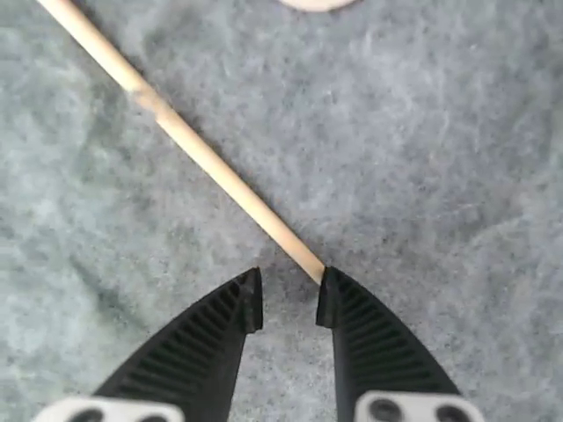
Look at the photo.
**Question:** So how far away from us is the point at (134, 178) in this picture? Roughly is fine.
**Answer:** 14 cm.

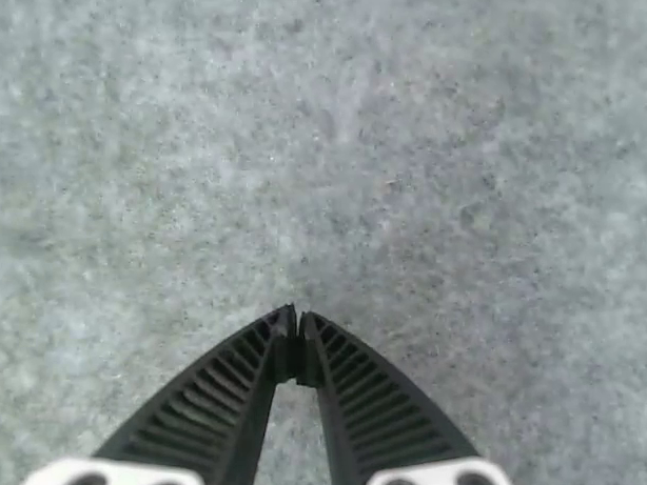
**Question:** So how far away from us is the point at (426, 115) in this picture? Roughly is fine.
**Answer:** 14 cm.

